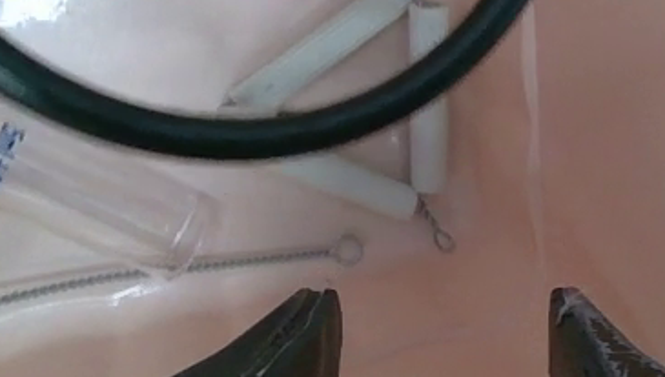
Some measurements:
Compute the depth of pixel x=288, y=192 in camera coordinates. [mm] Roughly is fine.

231 millimeters

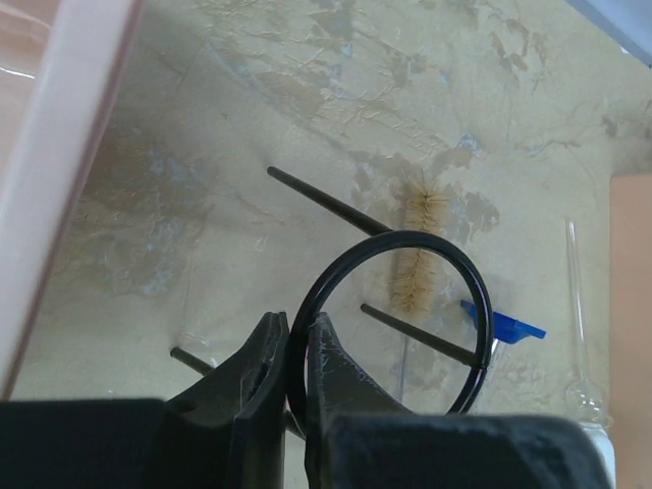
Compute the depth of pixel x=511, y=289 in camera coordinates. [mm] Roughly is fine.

341 millimeters

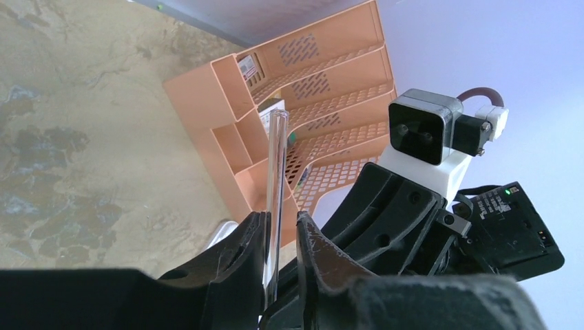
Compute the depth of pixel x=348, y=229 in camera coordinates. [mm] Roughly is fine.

181 millimeters

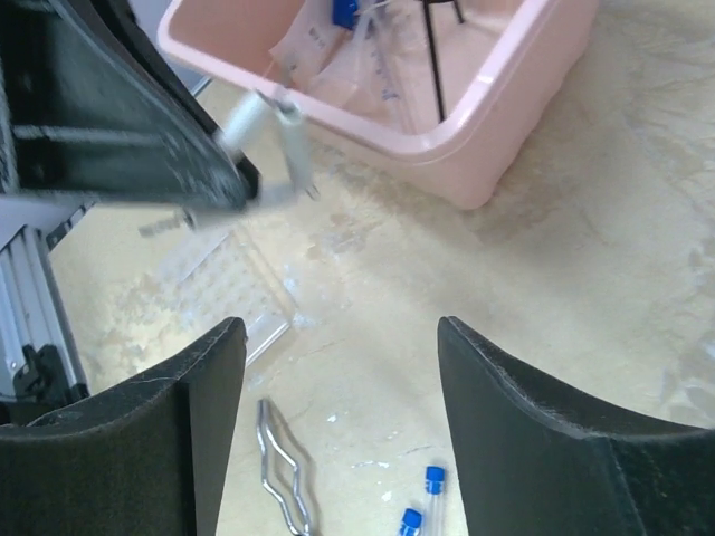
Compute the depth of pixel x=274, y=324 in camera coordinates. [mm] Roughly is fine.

434 millimeters

